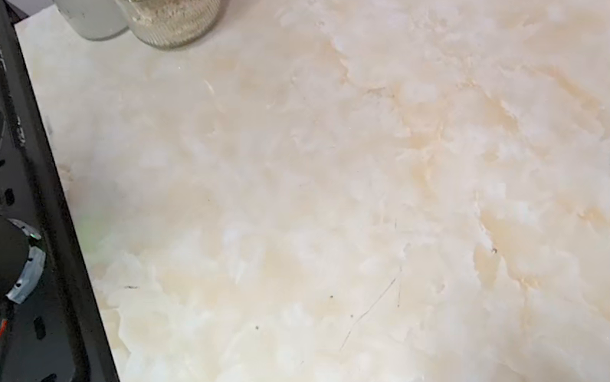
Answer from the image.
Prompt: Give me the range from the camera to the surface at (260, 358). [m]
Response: 0.310

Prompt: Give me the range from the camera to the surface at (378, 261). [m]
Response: 0.319

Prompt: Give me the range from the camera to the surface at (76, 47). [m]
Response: 0.505

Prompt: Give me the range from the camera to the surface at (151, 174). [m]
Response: 0.407

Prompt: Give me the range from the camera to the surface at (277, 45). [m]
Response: 0.441

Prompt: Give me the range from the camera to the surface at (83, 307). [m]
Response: 0.364

